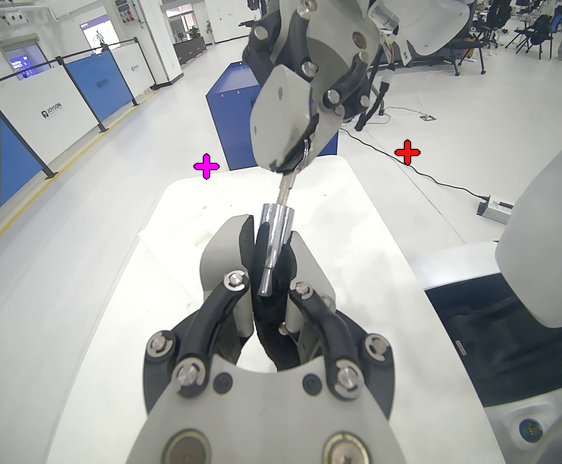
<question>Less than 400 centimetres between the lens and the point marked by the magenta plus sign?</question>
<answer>yep</answer>
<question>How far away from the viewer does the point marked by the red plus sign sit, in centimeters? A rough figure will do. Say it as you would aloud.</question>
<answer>one hundred seventy-four centimetres</answer>
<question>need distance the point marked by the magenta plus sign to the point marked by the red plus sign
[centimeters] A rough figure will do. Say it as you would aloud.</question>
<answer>one hundred eighty-three centimetres</answer>
